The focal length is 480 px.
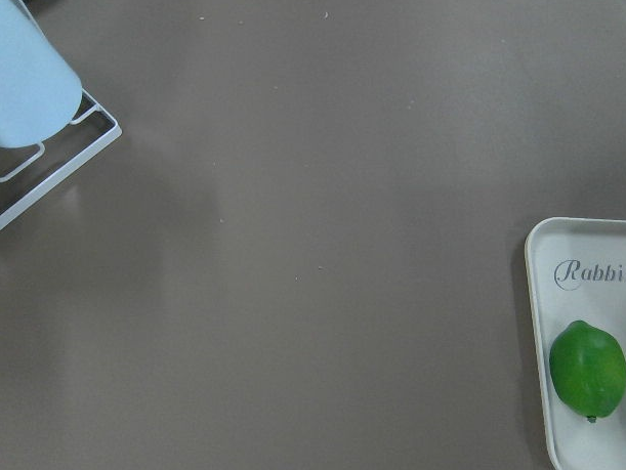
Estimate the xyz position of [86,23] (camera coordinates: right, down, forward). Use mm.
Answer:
(-204, -191, 428)

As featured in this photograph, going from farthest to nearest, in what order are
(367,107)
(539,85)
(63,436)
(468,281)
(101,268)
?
(539,85)
(367,107)
(468,281)
(101,268)
(63,436)

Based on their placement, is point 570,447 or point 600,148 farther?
point 600,148

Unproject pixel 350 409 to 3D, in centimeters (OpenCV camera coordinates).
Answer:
(2.9, 13.2, 36.2)

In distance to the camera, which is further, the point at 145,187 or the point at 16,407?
the point at 145,187

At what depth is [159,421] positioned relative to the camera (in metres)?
0.34

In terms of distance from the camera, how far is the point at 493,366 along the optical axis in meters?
0.39

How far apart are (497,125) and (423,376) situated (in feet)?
0.80

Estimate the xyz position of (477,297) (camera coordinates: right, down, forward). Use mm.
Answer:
(138, 52, 399)

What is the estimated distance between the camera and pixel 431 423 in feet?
1.20

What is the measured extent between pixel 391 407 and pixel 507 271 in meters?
0.15

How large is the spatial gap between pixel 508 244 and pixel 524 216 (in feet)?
0.10

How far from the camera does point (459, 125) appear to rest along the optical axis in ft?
1.46

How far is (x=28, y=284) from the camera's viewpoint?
0.36 meters

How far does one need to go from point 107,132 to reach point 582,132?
43.4 cm

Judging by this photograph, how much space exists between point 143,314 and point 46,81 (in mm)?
174

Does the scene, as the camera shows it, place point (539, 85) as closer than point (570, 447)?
No

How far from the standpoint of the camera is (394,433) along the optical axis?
14.19 inches

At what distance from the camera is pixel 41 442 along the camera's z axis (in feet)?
1.08

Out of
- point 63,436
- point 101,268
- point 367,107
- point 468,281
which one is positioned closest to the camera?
point 63,436

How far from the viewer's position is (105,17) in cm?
43.1

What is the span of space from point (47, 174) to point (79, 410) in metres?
0.18

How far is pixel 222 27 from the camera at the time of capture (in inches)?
17.48
